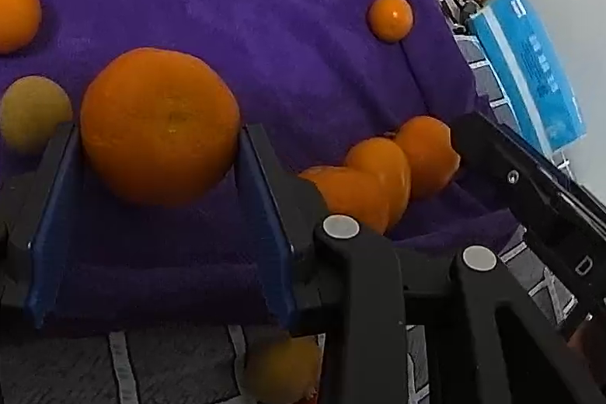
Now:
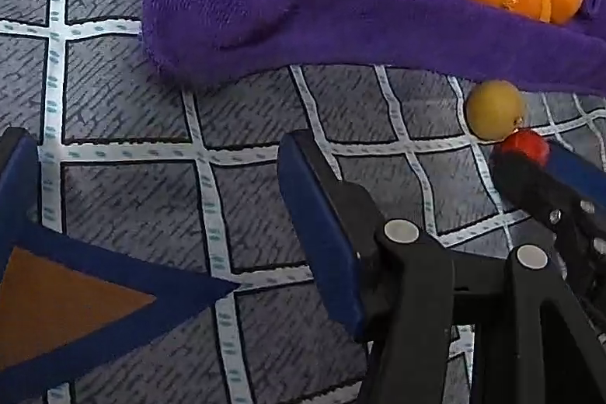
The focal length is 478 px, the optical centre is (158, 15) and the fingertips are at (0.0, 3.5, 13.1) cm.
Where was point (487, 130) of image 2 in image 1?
[270, 397]
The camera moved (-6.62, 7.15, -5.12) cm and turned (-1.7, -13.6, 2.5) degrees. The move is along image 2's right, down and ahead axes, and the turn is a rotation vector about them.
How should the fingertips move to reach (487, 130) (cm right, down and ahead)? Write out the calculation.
In image 1: (270, 397)
Lens distortion: too large to triangulate
Depth by eye ≈ 15.7 cm
Right of the camera ≈ 13.4 cm
Down from the camera ≈ 4.7 cm
Offset = (right, down, depth) - fingertips = (13.4, 4.7, 15.7) - (0.0, 3.5, 13.1) = (13.4, 1.2, 2.6) cm
Would closing now pinch that exact spot? no
